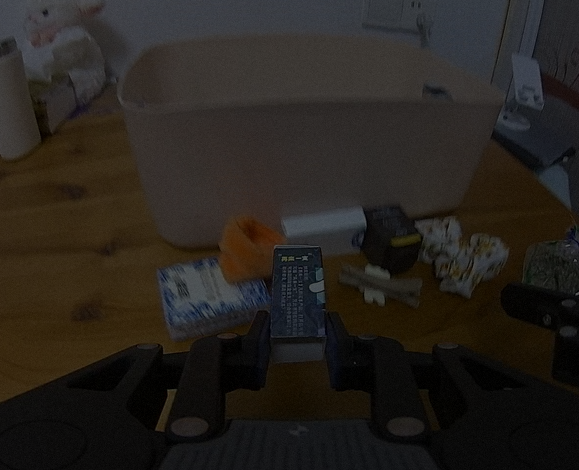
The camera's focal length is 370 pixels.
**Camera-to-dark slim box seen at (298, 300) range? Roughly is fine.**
15 cm

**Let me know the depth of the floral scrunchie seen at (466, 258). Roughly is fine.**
24 cm

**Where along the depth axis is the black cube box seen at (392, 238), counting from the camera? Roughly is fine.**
24 cm

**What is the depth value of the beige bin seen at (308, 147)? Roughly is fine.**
22 cm

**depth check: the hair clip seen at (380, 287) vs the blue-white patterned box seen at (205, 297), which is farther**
The hair clip

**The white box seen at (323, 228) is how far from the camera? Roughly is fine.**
25 cm

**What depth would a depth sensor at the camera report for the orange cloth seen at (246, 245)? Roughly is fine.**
21 cm

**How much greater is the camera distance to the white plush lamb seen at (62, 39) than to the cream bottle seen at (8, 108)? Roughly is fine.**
10 cm

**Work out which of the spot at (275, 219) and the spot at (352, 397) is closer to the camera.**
The spot at (352, 397)

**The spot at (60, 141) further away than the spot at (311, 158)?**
Yes

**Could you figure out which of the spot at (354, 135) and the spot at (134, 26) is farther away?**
The spot at (134, 26)

